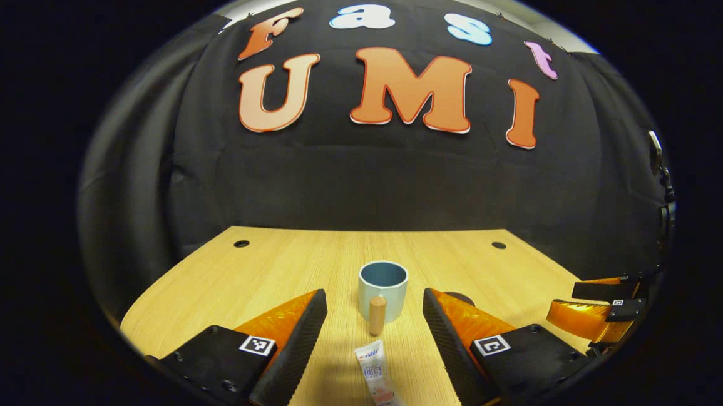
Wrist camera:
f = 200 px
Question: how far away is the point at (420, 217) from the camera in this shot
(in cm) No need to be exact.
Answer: About 70cm.

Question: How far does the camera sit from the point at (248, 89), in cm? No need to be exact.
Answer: About 55cm.

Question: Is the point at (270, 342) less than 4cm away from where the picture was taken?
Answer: No.

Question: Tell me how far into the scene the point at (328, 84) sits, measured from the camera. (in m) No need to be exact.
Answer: About 0.54m.

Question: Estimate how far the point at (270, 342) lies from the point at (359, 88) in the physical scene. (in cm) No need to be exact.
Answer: About 68cm.

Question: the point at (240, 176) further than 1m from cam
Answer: No.

